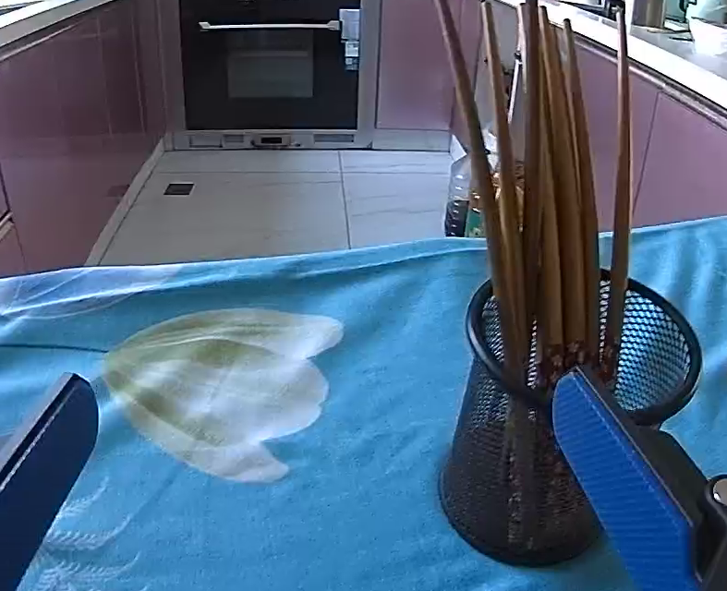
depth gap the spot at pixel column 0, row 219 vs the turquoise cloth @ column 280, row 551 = 75.3 cm
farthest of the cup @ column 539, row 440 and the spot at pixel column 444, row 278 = The spot at pixel column 444, row 278
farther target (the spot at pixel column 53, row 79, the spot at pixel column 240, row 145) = The spot at pixel column 240, row 145
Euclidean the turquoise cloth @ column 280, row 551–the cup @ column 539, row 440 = 11.5 cm
